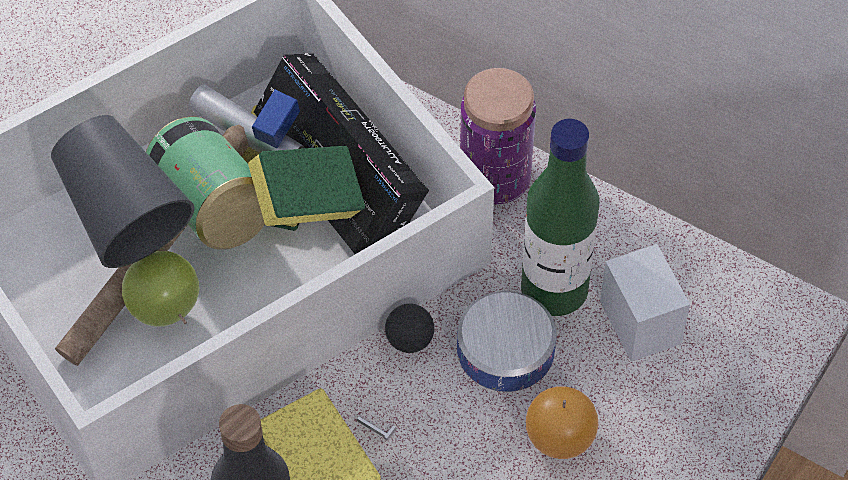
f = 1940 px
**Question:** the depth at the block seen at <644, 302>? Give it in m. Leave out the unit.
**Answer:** 1.63

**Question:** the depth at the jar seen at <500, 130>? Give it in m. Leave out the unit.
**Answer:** 1.67

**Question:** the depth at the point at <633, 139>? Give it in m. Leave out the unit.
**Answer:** 2.22

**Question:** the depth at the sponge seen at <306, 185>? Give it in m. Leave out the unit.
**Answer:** 1.65

